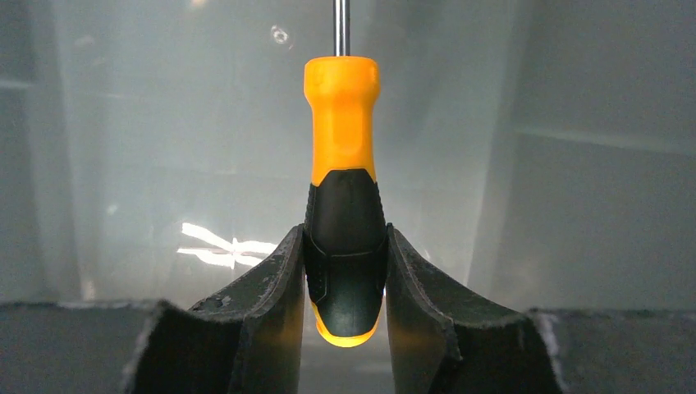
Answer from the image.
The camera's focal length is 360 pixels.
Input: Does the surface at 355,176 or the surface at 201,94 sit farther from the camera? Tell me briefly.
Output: That's the surface at 201,94.
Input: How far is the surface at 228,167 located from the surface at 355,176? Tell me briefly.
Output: Roughly 11.5 cm.
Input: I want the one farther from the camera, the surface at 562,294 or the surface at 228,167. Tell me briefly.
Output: The surface at 228,167 is more distant.
